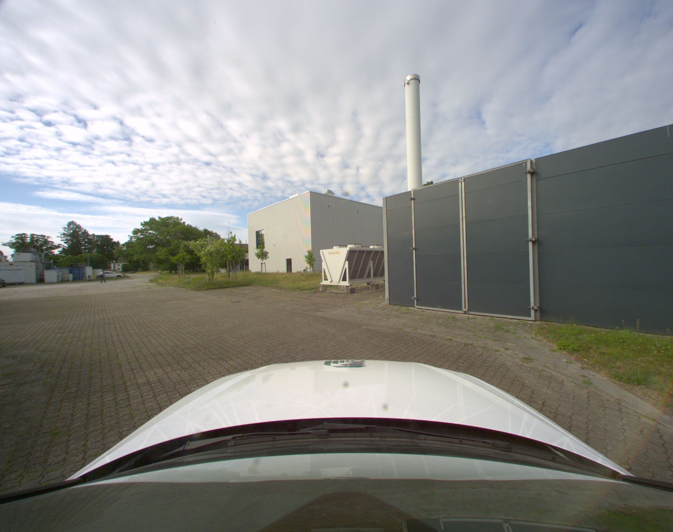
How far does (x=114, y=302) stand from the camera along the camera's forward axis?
45.6 ft

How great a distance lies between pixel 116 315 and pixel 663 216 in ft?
51.5

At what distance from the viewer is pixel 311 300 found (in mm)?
11891

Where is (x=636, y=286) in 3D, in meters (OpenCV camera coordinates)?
(5.61, 0.41, 4.79)

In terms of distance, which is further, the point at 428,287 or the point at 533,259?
the point at 428,287

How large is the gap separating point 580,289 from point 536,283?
749 millimetres

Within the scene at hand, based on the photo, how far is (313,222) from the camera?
146 feet

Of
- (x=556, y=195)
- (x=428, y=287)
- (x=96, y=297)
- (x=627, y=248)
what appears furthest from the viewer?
(x=96, y=297)

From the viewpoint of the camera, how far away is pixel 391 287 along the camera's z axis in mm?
8761

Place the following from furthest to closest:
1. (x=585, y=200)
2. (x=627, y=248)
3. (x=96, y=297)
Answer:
(x=96, y=297) → (x=585, y=200) → (x=627, y=248)

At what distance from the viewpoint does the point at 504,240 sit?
6.18 meters

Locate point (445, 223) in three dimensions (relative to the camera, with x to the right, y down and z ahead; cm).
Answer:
(298, -117, 720)

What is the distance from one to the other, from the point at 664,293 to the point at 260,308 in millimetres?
10806

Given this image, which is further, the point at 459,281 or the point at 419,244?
the point at 419,244

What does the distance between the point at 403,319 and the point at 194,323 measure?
6199 millimetres

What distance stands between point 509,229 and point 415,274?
9.13 ft

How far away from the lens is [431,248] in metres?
7.54

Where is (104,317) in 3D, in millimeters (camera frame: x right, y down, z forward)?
(-9013, 1970, 9584)

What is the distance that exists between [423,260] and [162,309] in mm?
11101

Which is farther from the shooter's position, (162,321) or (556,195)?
(162,321)

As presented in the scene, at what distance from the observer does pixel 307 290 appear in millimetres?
16709

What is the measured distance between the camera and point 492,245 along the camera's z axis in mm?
6379

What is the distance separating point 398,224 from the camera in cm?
849
